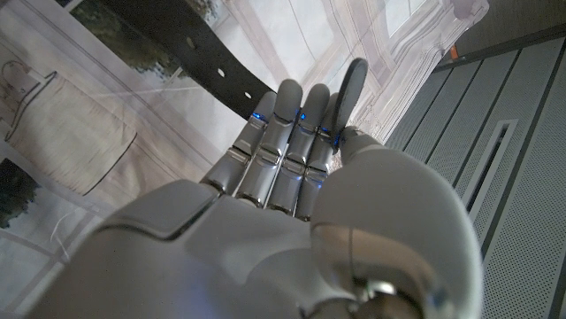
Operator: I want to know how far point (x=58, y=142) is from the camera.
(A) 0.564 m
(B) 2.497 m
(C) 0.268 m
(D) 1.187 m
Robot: (C) 0.268 m
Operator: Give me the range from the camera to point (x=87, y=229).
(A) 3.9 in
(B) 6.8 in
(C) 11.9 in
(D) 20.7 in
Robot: (C) 11.9 in
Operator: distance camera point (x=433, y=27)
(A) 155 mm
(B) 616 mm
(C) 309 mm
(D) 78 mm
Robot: (B) 616 mm
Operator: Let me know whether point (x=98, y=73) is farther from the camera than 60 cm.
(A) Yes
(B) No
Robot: (B) No
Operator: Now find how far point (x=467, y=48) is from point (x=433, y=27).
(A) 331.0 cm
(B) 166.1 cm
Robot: (B) 166.1 cm
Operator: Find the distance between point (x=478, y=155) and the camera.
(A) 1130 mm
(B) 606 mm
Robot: (A) 1130 mm
